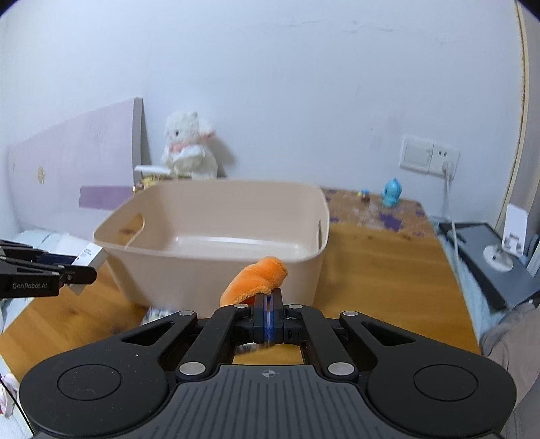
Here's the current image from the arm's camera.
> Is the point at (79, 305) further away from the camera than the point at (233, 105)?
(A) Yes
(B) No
B
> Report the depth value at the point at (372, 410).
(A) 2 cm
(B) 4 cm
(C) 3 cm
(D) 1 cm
B
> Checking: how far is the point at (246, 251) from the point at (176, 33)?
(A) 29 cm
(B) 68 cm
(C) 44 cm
B
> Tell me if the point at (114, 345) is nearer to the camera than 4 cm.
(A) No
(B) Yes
A
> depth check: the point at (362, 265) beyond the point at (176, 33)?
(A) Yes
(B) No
B
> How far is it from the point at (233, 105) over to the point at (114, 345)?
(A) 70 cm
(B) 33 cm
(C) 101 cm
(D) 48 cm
A
